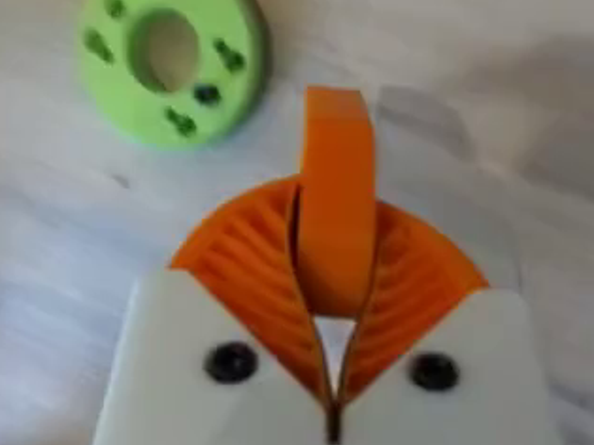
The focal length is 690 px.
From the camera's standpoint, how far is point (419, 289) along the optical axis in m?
0.169

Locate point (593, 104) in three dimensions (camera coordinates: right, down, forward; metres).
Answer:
(0.131, -0.052, 0.300)

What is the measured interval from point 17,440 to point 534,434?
35.1 centimetres

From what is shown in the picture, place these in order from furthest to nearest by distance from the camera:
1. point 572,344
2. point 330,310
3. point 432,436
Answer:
point 572,344 > point 330,310 > point 432,436

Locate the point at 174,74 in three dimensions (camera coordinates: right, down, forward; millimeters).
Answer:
(-60, -73, 339)

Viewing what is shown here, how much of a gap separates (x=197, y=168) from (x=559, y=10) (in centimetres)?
18.5

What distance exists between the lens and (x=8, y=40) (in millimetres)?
359

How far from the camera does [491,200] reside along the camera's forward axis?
31.8cm

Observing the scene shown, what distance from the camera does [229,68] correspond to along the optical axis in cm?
31.6

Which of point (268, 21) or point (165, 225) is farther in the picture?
point (165, 225)

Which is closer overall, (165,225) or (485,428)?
(485,428)

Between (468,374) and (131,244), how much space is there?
252 millimetres

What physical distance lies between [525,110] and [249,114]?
0.128 meters

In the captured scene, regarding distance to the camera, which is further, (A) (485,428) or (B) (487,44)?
(B) (487,44)

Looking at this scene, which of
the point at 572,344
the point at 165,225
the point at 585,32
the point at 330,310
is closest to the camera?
the point at 330,310

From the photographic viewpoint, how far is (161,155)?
13.89 inches

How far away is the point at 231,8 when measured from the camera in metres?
0.308

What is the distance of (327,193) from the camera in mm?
182

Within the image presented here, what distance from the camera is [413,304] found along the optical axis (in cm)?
16.7

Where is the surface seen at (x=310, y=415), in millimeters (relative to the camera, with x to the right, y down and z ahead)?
(3, 38, 138)

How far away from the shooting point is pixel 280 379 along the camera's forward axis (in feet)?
0.477

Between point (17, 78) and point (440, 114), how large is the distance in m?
0.218

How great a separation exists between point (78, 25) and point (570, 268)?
257mm
